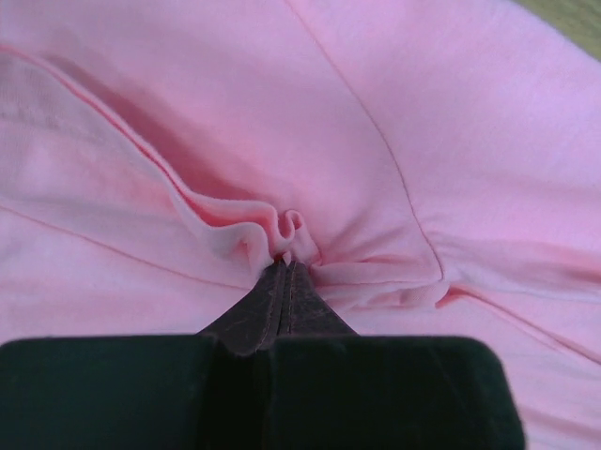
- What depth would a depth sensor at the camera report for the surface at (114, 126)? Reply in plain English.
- Looks like 13 centimeters.
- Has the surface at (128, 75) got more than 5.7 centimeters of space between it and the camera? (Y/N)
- Y
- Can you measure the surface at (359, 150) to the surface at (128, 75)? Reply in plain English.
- Approximately 9 centimeters.
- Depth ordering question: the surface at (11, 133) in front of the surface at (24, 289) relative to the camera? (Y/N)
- Y
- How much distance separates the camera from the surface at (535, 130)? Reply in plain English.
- I'd say 14 centimeters.
